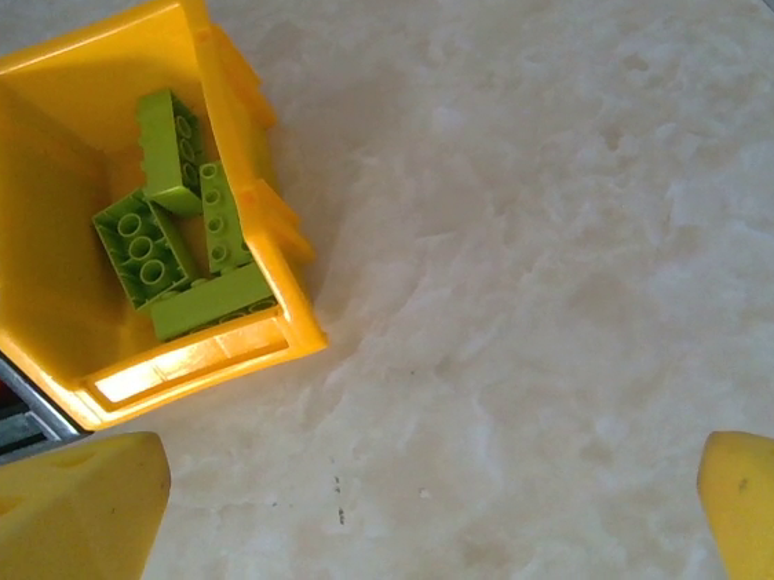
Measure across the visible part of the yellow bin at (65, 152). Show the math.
Physical span ≈ 18.2 cm
Edge pixels: (63, 36), (191, 391)
Span in pixels = sqrt((191 - 63)^2 + (391 - 36)^2) = 377 px
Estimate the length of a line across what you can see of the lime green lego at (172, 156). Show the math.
Physical span ≈ 7.0 cm
Edge pixels: (165, 90), (179, 214)
Span in pixels = sqrt((179 - 165)^2 + (214 - 90)^2) = 125 px
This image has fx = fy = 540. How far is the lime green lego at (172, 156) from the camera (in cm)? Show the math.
Depth = focal length * physical span / span in pixels = 540 * 7.0 / 125 = 30.2 cm
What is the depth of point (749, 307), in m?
0.25
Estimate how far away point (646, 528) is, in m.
0.23
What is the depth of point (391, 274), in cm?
28.4
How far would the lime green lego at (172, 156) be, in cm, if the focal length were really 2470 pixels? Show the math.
Depth = focal length * physical span / span in pixels = 2470 * 7.0 / 125 = 138.3 cm
